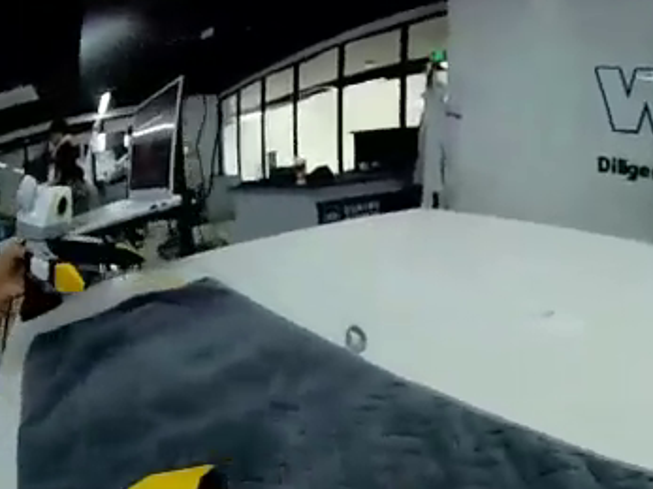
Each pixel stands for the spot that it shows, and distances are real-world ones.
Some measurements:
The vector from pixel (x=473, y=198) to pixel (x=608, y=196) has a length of 1.01 meters.
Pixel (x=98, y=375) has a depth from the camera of 0.35 meters.
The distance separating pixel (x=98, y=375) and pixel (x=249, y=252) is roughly 0.49 meters.
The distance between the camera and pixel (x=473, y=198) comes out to 2.81 meters.
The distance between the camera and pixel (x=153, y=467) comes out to 0.22 meters.
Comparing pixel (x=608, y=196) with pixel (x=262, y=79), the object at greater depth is pixel (x=262, y=79).
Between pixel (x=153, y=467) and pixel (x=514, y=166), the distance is 2.83 meters.
